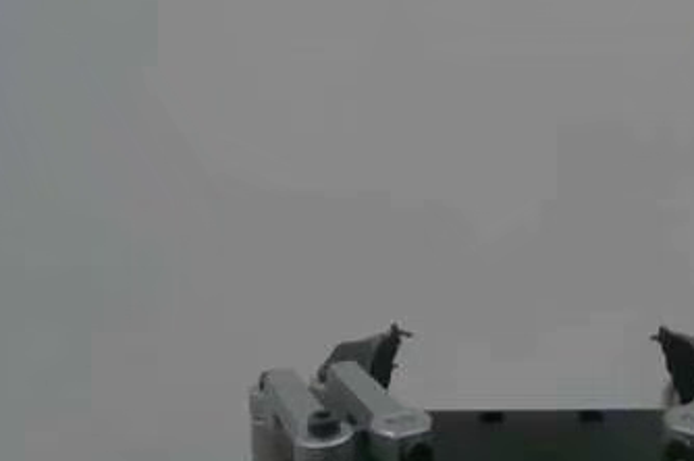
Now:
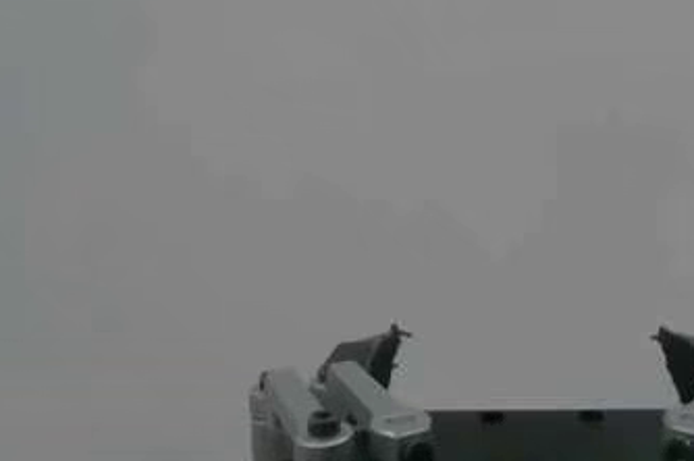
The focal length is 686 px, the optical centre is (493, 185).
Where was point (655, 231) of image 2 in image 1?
[647, 229]
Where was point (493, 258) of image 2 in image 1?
[489, 253]
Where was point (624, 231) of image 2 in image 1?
[617, 229]
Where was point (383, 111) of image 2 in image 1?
[384, 108]
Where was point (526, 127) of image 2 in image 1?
[523, 126]
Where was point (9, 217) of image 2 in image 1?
[19, 206]
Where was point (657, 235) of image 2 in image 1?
[649, 234]
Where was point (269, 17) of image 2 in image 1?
[274, 16]
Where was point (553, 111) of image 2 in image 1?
[550, 111]
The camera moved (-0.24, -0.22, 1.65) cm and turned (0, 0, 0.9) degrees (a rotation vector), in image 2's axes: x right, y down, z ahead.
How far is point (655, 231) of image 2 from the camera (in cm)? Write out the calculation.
Match in image 1: (647, 229)
Lens distortion: small
With the camera's turn undone = (647, 229) rotated by (0, 0, -0.9) degrees = (648, 227)
Disparity in x = 648 − 655 = -7 px, too small to triangulate
Depth by eye ≈ 61.8 cm
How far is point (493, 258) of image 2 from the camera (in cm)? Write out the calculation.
Match in image 1: (489, 253)
Lens distortion: small
With the camera's turn undone = (489, 253) rotated by (0, 0, -0.9) degrees = (490, 253)
Disparity in y = 253 − 258 = -5 px, too small to triangulate
Depth by eye ≈ 60.3 cm
